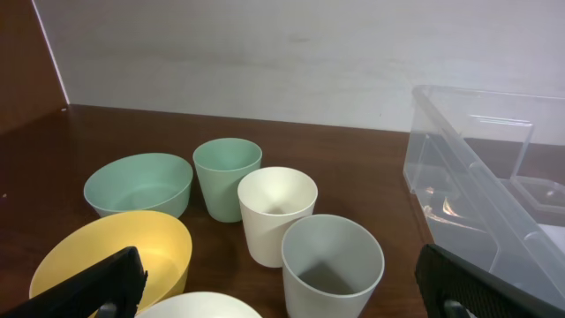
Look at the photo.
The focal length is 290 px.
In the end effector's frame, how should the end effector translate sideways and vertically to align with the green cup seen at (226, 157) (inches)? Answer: It's 2.9 inches left and 3.5 inches down in the gripper's frame.
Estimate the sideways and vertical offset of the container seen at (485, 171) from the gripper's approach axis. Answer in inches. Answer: The alignment correction needed for the container seen at (485, 171) in the gripper frame is 6.0 inches right and 1.2 inches down.
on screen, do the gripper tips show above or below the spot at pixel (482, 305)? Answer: The gripper tips appear above the spot at pixel (482, 305) in the camera image.
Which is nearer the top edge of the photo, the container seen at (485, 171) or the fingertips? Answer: The container seen at (485, 171) is closer to the top edge than the fingertips.
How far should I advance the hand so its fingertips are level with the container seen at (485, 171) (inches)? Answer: Still 4.6 inches.
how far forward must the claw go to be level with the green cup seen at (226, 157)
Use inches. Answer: Around 10.4 inches to go.
